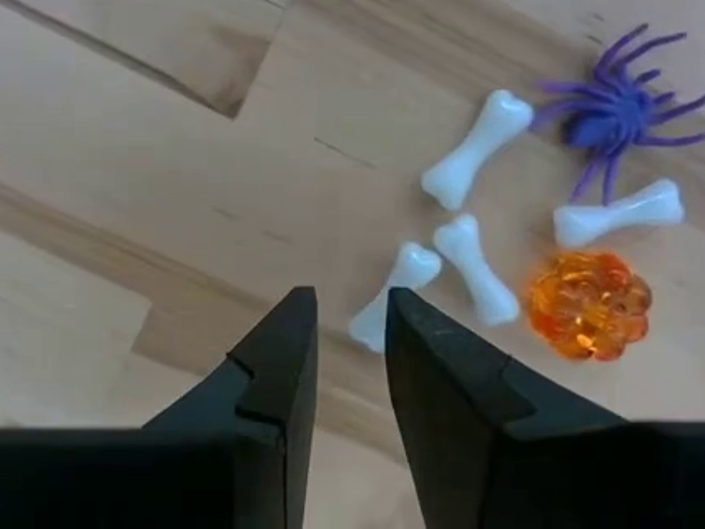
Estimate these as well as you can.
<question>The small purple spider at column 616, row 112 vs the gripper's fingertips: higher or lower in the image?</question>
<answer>higher</answer>
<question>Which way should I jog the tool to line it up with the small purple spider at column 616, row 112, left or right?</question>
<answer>right</answer>
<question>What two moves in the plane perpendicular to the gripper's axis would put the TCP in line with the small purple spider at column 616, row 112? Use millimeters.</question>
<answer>49 mm to the right, then 40 mm up</answer>
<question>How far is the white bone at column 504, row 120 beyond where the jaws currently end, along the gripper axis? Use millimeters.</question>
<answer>10 mm</answer>
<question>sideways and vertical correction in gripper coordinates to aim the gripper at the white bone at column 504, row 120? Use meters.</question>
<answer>0.028 m to the right, then 0.038 m up</answer>
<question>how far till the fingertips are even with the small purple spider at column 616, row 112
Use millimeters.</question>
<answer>10 mm</answer>
